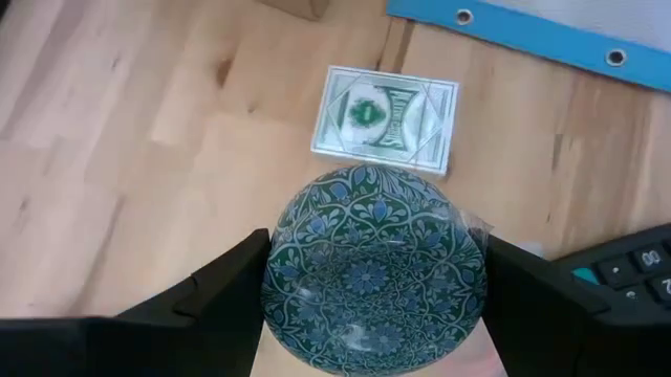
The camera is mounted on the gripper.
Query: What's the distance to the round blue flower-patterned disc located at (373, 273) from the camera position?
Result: 86 mm, roughly.
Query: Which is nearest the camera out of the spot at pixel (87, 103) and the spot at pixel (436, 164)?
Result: Looks like the spot at pixel (436, 164).
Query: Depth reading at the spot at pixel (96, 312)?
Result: Somewhere near 242 mm.
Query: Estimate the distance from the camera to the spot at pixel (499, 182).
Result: Roughly 232 mm from the viewpoint.
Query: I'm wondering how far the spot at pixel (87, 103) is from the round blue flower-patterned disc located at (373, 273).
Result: Approximately 300 mm.
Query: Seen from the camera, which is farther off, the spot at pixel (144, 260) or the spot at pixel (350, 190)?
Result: It's the spot at pixel (144, 260).
